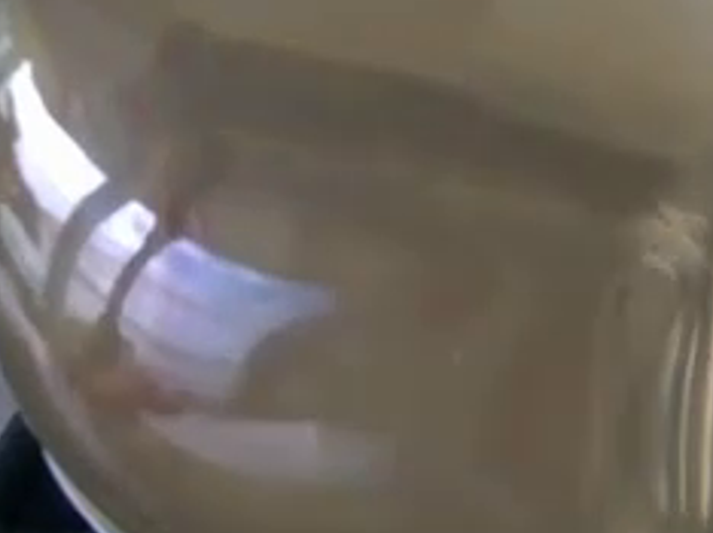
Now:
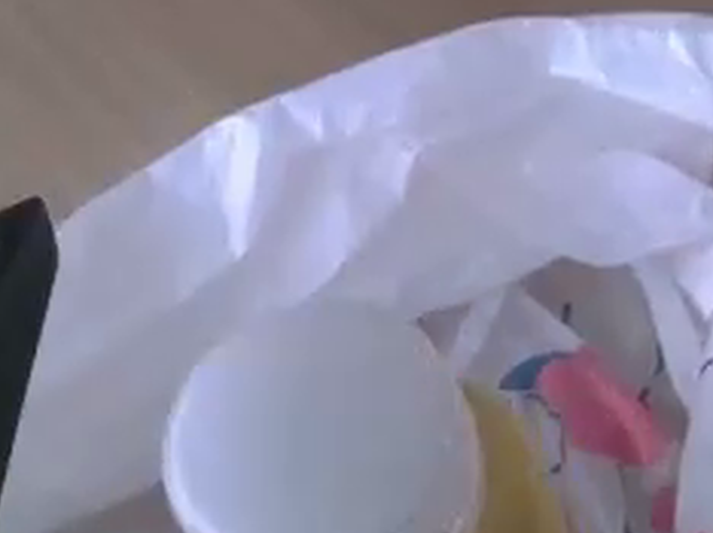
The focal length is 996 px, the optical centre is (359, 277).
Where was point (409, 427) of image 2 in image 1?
out of view
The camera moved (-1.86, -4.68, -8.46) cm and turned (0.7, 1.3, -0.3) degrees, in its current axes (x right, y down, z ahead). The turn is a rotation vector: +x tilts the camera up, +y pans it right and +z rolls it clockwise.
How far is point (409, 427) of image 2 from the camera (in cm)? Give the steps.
In image 1: out of view, so can't triangulate
Estimated depth ≈ 11.6 cm
